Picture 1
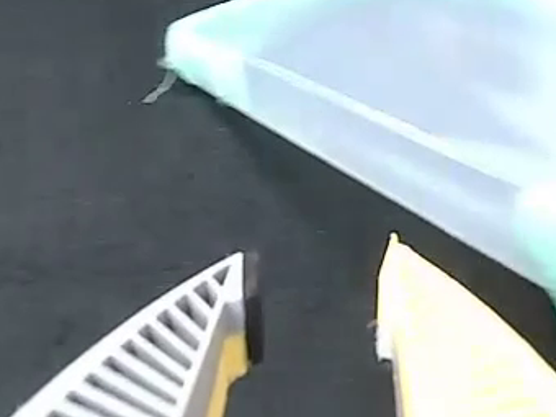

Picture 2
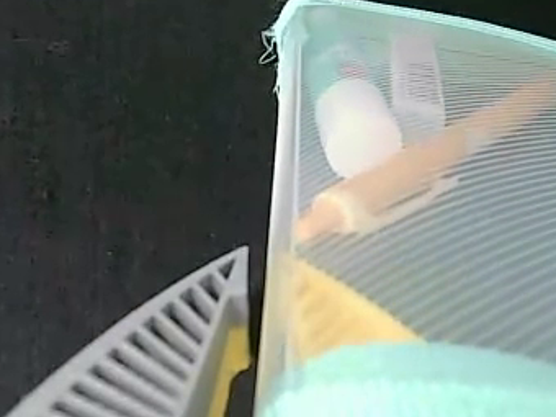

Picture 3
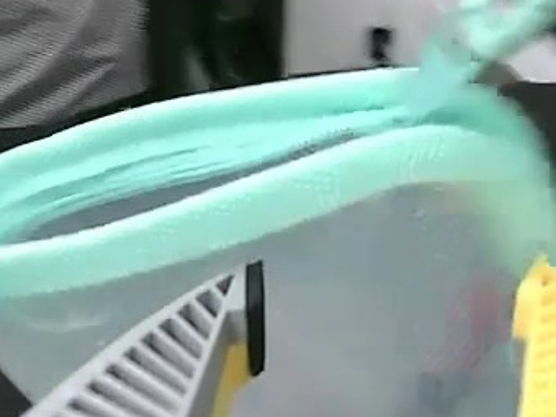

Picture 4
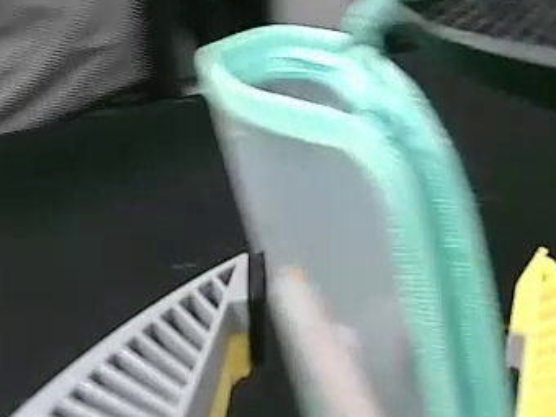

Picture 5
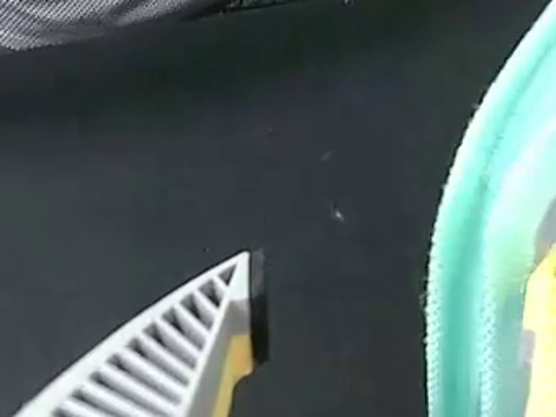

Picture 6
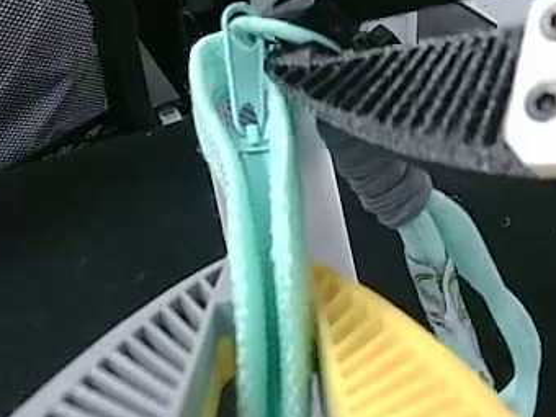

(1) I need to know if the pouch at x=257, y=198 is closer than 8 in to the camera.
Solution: Yes.
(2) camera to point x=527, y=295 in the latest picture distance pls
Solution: 13.7 in.
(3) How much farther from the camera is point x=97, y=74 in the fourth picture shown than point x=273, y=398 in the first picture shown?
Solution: 18.4 in.
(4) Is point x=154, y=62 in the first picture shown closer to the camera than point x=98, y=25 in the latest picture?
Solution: Yes.
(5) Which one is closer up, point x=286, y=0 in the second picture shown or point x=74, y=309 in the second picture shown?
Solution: Point x=286, y=0 in the second picture shown.
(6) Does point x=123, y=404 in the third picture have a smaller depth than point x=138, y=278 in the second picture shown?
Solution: Yes.
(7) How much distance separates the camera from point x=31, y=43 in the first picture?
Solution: 12.7 in.
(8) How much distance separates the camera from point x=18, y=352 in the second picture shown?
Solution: 10.4 in.
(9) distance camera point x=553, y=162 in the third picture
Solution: 19.8 in.
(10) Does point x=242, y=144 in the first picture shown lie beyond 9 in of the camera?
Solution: Yes.
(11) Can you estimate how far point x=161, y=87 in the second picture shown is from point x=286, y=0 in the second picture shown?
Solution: 1.9 in.
